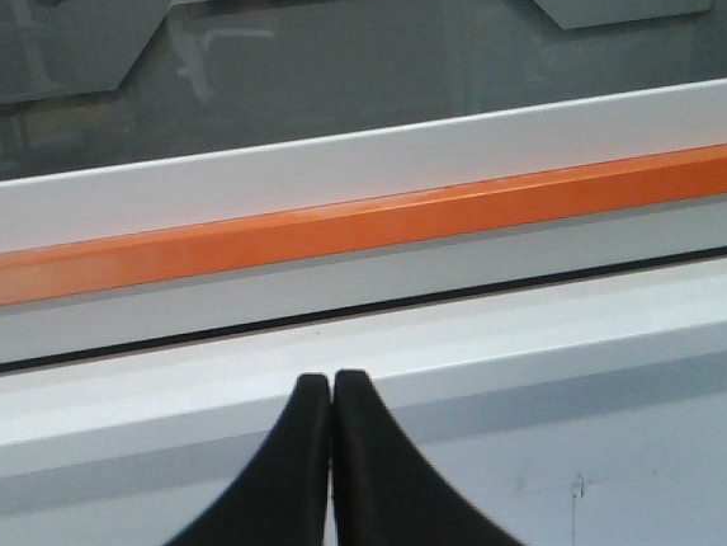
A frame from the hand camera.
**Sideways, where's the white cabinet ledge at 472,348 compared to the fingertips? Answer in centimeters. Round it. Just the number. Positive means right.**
+8

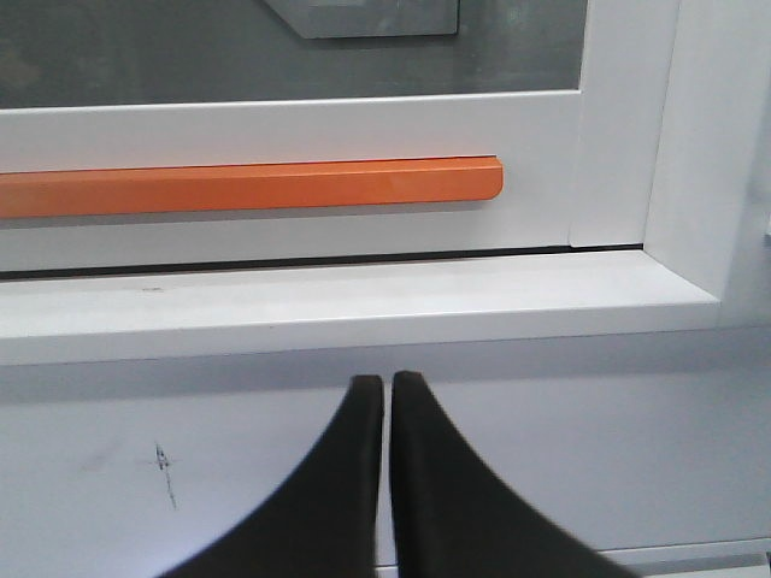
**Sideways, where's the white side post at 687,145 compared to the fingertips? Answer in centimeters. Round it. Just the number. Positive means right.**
+18

